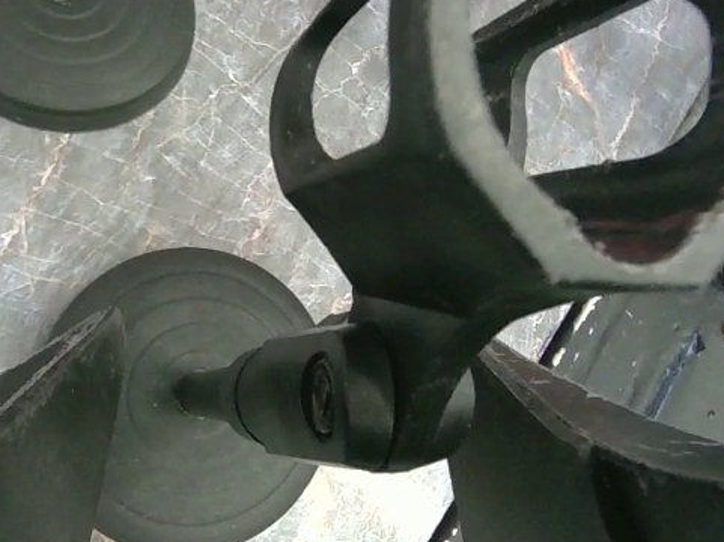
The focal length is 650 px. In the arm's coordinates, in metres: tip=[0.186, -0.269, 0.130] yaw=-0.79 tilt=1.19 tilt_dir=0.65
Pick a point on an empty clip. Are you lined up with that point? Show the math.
Empty clip: at (480, 184)
Where the gripper would land, going straight down: (198, 369)
Error right in the picture: about -0.015 m (measured parallel to the ground, though from here the point appears right of the landing spot)
Error up in the picture: about -0.006 m (measured parallel to the ground, though from here the point appears above the landing spot)
Picture right, in the arm's axes = (cos(yaw), sin(yaw)) = (cos(-0.79), sin(-0.79)) = (0.704, -0.710)
Picture up, in the arm's axes = (-sin(yaw), cos(yaw)) = (0.710, 0.704)
Move = error right * picture right + error up * picture up = -0.015 * (0.704, -0.710) + (-0.006) * (0.710, 0.704) = (-0.015, 0.006) m
New position = tip + move = (0.186, -0.269) + (-0.015, 0.006) = (0.171, -0.263) m
Distance to move = sqrt((-0.015)^2 + 0.006^2) = 0.016 m
Lined up (within 0.02 m)? 0.016 < 0.02, so yes
